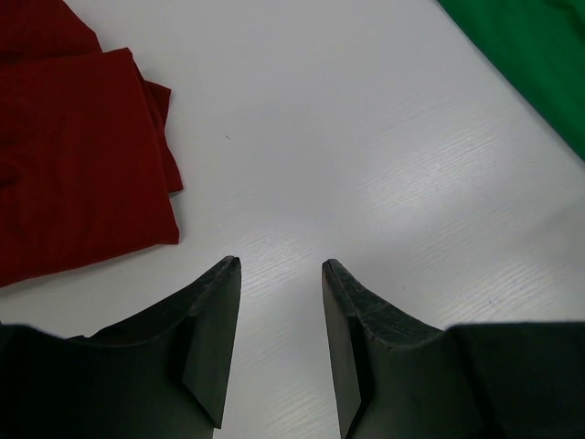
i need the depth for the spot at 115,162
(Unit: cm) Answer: 31.3
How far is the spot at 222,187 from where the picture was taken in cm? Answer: 35.8
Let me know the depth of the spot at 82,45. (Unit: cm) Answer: 33.1
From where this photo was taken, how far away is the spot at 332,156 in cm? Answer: 35.9
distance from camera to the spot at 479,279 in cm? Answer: 33.7
